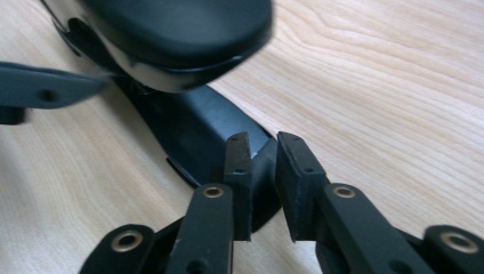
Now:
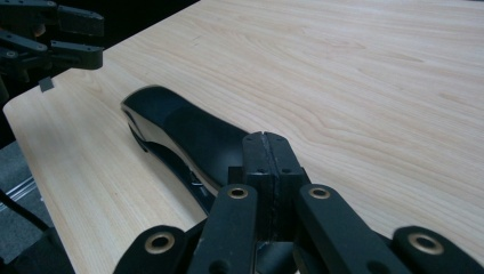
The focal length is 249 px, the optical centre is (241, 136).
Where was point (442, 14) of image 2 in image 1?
out of view
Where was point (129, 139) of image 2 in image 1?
[53, 37]
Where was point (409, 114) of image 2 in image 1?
[442, 12]
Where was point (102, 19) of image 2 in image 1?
out of view
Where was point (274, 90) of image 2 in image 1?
out of view
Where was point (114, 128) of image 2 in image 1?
[35, 24]
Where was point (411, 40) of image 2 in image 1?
out of view
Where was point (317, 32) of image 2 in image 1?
out of view
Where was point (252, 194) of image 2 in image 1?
on the gripper
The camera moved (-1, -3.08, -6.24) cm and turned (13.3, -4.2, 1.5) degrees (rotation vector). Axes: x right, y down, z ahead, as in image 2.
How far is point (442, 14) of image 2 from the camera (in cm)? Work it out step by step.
Same point in image 1: out of view, so can't triangulate
Depth by eye ≈ 36.5 cm
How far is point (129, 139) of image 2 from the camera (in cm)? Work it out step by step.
Same point in image 1: (53, 37)
Lens distortion: small
Without the rotation = (53, 37) rotated by (-13.3, 4.2, -1.5) degrees = (88, 107)
Shift in x = 88 − 129 = -41 px
Pixels from centre = 88 − 241 = -153 px
Depth = (focal length × move right − pixels from centre × move ahead) / shift = (249 × (-1) − (-153) × (-6.24)) / (-41) = (-249 − 954.72) / (-41) = -1203.72 / (-41) = 29.4 cm
